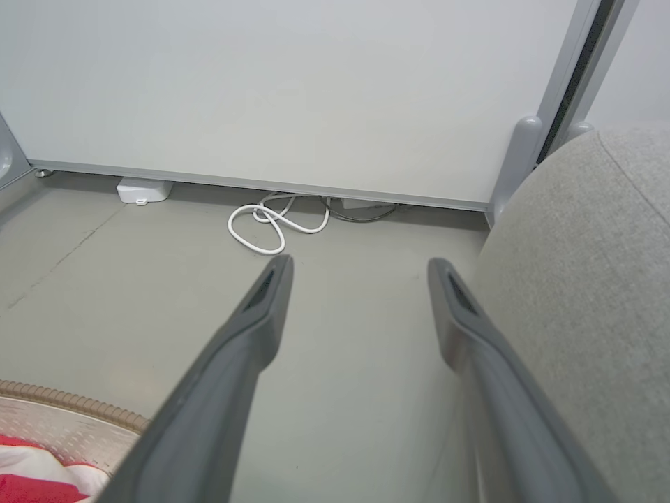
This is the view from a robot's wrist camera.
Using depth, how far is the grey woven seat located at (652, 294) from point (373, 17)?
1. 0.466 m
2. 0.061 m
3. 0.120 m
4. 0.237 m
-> 1
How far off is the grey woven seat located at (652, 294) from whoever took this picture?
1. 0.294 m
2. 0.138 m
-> 2
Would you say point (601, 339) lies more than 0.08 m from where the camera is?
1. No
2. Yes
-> 2
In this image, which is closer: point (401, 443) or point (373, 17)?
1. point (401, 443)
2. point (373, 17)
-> 1
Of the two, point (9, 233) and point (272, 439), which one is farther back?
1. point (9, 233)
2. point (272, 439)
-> 1
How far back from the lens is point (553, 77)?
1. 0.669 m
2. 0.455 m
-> 2
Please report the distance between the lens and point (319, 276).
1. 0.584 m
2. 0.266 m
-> 1
